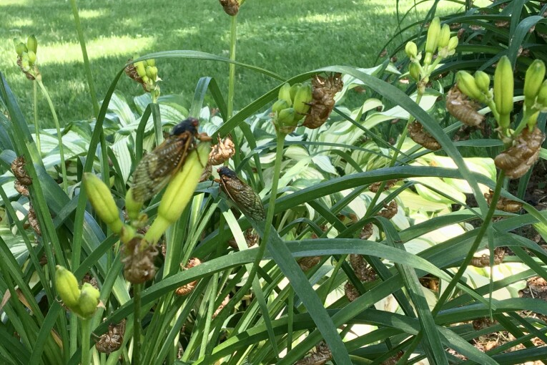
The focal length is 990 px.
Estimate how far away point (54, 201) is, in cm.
67.1
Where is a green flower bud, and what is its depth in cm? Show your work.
Location: (179, 192)
Endpoints: (150, 242), (207, 142)
Apparent size = sqrt((207 - 150)**2 + (242 - 142)**2) = 115 px
Actual size ~ 4.3 cm
Distance = focal length * actual size / apparent size = 990 * 4.3 / 115 = 37.0 cm
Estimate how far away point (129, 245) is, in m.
0.363
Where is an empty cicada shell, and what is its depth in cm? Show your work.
Location: (322, 99)
Endpoints: (310, 128), (334, 74)
Apparent size = sqrt((334 - 310)**2 + (128 - 74)**2) = 59 px
Actual size ~ 2.8 cm
Distance = focal length * actual size / apparent size = 990 * 2.8 / 59 = 47.0 cm
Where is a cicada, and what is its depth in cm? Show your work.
Location: (165, 159)
Endpoints: (133, 197), (198, 119)
Apparent size = sqrt((198 - 133)**2 + (197 - 119)**2) = 102 px
Actual size ~ 3.8 cm
Distance = focal length * actual size / apparent size = 990 * 3.8 / 102 = 36.9 cm
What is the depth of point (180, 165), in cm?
37.1
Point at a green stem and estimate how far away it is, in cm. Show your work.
Location: (474, 245)
Endpoints: (435, 313), (504, 172)
Apparent size = sqrt((504 - 435)**2 + (313 - 172)**2) = 157 px
Actual size ~ 6.9 cm
Distance = focal length * actual size / apparent size = 990 * 6.9 / 157 = 43.5 cm
